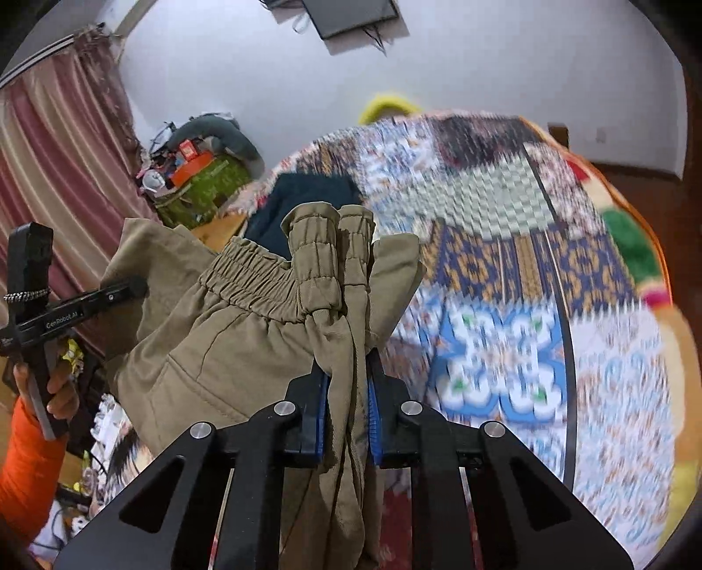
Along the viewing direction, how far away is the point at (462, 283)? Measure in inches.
11.4 inches
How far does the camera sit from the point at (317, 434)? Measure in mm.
74 millimeters
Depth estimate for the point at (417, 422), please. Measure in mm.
72 millimeters
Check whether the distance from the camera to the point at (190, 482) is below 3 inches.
yep
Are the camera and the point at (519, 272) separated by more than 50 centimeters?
nope
